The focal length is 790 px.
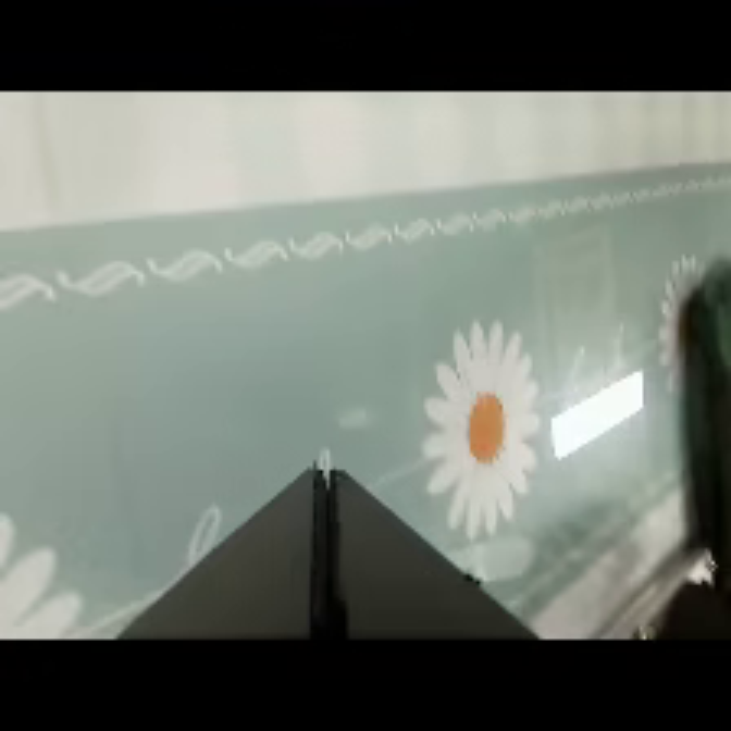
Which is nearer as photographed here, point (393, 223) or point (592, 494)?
point (393, 223)

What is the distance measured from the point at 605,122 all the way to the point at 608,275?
0.101 m

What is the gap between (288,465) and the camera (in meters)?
0.331

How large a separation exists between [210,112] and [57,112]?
2.43 inches

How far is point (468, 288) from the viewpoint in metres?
0.419

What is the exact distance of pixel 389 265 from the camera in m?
0.372

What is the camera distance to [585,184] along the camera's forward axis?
506mm

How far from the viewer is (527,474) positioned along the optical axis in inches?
18.54

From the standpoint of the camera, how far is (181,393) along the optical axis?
291 millimetres

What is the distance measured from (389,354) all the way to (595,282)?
21.4cm

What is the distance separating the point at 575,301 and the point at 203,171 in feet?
0.965

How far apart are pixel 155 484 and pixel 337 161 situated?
0.526 ft

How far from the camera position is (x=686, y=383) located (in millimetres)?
644

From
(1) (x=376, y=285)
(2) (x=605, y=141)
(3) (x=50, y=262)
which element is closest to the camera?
(3) (x=50, y=262)

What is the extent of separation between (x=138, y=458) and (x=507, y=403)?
9.48 inches

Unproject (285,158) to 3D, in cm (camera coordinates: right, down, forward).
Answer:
(-2.3, -9.0, 32.2)

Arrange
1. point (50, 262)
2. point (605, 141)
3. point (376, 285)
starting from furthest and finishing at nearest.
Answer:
point (605, 141)
point (376, 285)
point (50, 262)

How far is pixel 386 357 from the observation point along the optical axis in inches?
14.72

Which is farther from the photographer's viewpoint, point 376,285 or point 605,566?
point 605,566

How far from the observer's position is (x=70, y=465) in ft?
0.855

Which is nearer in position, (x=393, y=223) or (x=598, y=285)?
(x=393, y=223)

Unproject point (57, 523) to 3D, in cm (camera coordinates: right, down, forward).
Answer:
(-9.3, 4.8, 25.8)

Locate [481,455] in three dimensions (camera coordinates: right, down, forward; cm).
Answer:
(7.8, 4.3, 43.5)
